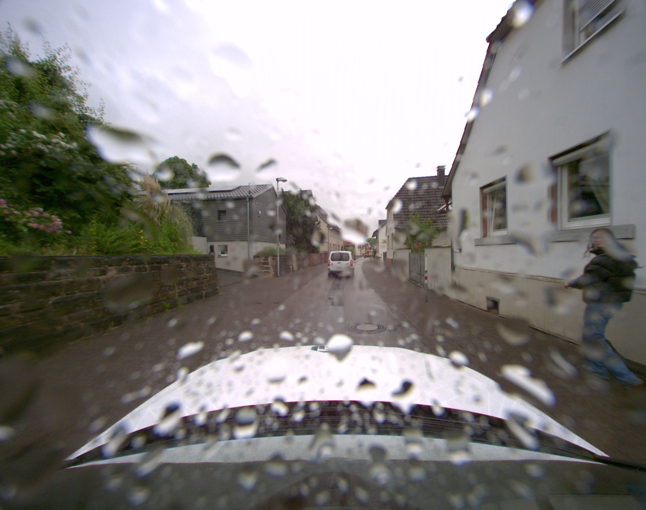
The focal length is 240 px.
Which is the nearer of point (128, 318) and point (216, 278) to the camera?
point (128, 318)

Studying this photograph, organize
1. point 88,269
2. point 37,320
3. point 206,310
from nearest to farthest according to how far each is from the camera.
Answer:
1. point 37,320
2. point 88,269
3. point 206,310

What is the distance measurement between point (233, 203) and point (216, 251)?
345 centimetres

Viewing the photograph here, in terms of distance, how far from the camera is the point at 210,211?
1591cm

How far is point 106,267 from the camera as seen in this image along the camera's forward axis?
15.7 ft

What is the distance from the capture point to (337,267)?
16.2 metres

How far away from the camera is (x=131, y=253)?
20.4 feet

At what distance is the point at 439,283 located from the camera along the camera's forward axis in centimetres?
902

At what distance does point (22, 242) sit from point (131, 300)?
1.93 metres

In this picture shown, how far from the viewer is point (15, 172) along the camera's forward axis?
4.51 m

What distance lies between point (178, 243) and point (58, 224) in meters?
3.59

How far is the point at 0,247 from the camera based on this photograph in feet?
12.6

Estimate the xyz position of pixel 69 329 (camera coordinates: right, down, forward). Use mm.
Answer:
(-4329, 1253, 4058)

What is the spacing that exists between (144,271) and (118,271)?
68cm

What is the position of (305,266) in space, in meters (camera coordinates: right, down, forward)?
(-2.19, 1.32, 24.20)

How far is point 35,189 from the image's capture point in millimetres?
5284

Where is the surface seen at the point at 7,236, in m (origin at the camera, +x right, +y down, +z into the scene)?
(-5.41, -0.29, 4.08)

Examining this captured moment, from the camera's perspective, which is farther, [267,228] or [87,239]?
[267,228]

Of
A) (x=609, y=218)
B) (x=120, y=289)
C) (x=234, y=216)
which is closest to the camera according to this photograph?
(x=609, y=218)

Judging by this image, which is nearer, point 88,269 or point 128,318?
point 88,269

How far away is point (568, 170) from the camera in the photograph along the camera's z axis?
4.26 metres

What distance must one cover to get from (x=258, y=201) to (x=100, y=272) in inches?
496

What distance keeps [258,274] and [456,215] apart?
1212 cm
